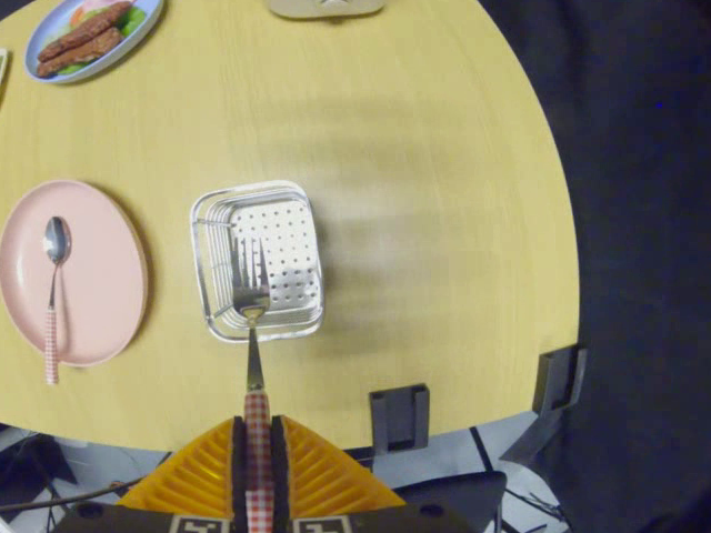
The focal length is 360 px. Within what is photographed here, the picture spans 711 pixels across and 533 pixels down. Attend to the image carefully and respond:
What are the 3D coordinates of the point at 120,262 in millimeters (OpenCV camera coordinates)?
(-219, -4, 285)

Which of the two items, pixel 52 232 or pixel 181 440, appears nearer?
pixel 52 232

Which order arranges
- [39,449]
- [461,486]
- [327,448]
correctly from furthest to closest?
[39,449] > [461,486] > [327,448]

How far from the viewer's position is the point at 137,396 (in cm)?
29.9

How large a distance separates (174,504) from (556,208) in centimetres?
38.8

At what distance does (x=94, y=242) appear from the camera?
281 millimetres

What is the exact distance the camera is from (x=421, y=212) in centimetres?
31.1

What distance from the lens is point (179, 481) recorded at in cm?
7.8

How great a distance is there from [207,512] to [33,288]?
37.8cm

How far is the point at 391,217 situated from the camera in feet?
1.01

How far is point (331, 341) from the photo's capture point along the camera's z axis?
0.31 meters

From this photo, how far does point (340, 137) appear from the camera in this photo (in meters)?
0.30

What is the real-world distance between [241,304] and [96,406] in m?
0.24

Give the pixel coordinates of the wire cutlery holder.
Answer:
(220, 227)

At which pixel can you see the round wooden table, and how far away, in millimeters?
[409, 149], 307 millimeters

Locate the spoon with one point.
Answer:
[57, 241]

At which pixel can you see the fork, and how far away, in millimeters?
[253,304], 281 millimeters

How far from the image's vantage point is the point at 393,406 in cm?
31.4

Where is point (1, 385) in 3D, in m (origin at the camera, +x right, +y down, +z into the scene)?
(-0.468, 0.200, 0.278)

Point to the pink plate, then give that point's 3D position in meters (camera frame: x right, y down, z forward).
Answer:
(99, 271), at (-0.246, 0.006, 0.284)

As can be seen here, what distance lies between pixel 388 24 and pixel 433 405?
1.472ft

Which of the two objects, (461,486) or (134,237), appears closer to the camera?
(134,237)
